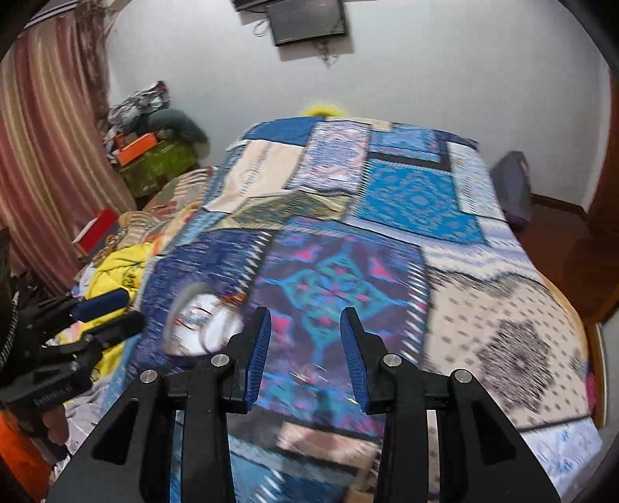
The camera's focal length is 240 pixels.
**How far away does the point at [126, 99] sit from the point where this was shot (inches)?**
Close to 42.0 inches.

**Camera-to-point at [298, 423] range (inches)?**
7.0 inches from the camera.

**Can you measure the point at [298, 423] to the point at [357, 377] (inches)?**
Roughly 5.8 inches.

